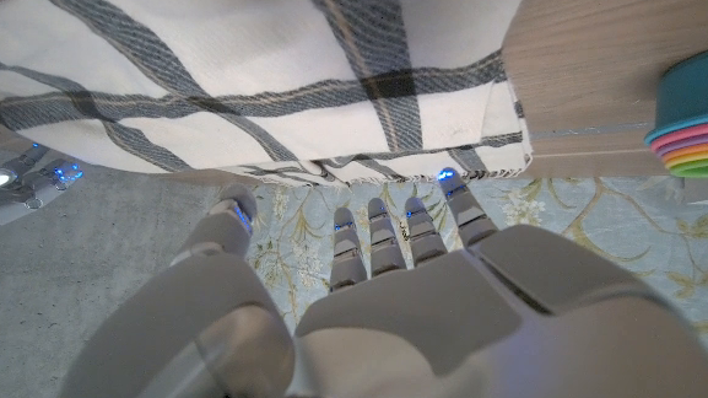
Input: Find the depth of point <427, 182>.
(1) 2.316 metres
(2) 1.245 metres
(3) 0.360 metres
(4) 0.669 metres
Output: (4) 0.669 metres
Input: which one is more distant point <290, 85> or point <347, 60>
(1) point <290, 85>
(2) point <347, 60>
Output: (1) point <290, 85>
Input: Work out how far point <203, 30> is from the camera's viewpoint.
(1) 0.288 metres
(2) 0.171 metres
Output: (2) 0.171 metres
